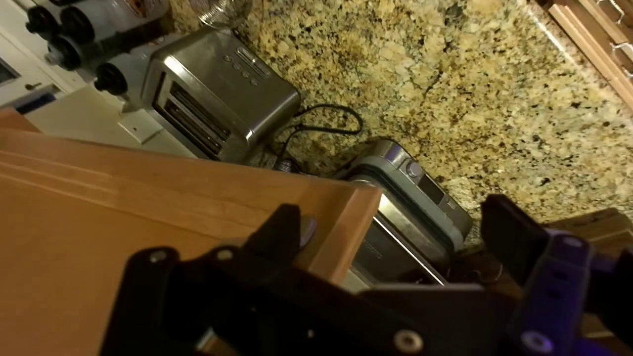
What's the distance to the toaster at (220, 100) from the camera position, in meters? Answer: 0.684
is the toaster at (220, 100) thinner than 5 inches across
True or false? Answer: false
